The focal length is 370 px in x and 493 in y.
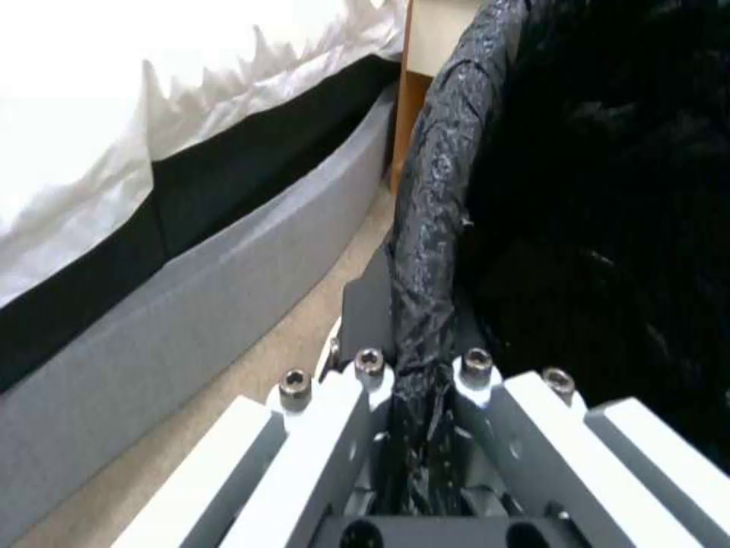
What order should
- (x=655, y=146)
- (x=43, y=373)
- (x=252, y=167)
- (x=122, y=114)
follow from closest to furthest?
(x=655, y=146)
(x=122, y=114)
(x=43, y=373)
(x=252, y=167)

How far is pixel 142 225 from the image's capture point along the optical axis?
0.491m

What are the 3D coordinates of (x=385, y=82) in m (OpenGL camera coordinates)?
(0.060, 0.395, -1.027)

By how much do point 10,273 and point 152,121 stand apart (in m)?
0.165

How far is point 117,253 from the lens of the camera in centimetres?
46.5

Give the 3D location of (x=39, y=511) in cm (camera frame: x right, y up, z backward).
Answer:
(-41.2, -22.7, -46.5)

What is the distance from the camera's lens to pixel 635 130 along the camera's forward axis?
0.182m

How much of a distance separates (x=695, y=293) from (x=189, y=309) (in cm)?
57.1

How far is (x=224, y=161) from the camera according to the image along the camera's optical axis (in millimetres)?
591

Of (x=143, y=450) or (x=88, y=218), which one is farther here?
(x=143, y=450)

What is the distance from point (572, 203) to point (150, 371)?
1.825ft

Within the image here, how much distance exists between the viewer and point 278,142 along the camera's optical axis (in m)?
0.692

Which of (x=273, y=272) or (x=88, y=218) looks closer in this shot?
(x=88, y=218)

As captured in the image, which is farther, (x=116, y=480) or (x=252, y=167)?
(x=252, y=167)

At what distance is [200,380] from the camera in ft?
2.047

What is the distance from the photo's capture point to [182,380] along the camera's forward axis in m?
0.592

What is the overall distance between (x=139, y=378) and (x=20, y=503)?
6.14 inches

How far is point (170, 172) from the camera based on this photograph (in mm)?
510

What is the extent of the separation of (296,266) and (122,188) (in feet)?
1.264

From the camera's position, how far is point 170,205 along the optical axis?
20.64 inches

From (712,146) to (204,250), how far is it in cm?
57.7

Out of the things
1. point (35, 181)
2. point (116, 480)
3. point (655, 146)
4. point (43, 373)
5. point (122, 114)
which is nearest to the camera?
point (655, 146)

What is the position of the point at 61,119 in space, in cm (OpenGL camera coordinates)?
(-25.6, 9.7, -31.0)
